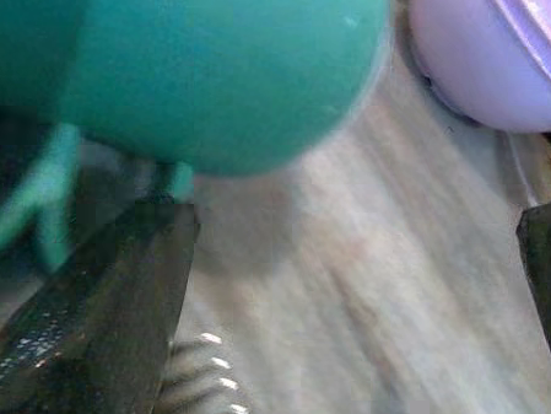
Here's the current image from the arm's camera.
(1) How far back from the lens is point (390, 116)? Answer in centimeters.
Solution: 23.7 centimeters
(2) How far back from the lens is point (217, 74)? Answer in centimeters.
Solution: 8.4 centimeters
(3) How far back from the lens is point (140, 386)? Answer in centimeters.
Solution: 7.7 centimeters
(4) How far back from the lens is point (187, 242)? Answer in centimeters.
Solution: 9.6 centimeters
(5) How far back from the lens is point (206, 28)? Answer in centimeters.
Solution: 7.8 centimeters
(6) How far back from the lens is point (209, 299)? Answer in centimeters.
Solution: 12.7 centimeters
